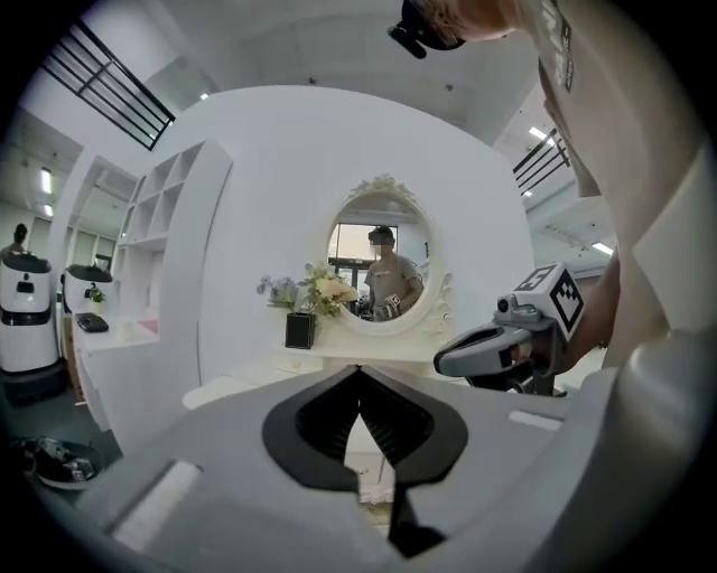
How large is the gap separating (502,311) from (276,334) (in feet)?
2.71

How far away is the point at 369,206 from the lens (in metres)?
0.79

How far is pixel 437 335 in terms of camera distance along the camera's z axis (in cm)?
65.5

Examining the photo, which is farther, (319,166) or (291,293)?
(319,166)

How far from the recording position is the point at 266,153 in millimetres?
870

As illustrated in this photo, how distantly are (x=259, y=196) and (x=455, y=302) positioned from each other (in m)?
1.18

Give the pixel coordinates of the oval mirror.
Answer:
[381,270]

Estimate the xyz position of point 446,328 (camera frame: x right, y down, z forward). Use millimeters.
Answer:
(374, 191, 657)

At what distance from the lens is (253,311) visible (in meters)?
0.76

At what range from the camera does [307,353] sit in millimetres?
545

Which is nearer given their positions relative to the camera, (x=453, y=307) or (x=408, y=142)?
(x=453, y=307)

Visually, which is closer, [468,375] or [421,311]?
[468,375]

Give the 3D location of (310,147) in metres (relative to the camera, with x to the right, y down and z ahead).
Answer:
(-0.290, -0.841, 0.851)

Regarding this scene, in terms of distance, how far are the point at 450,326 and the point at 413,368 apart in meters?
0.26

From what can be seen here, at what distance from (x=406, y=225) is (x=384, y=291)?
0.34 metres

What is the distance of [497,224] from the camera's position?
75.5cm

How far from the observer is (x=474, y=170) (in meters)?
0.80

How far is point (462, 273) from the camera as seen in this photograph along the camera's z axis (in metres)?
0.72
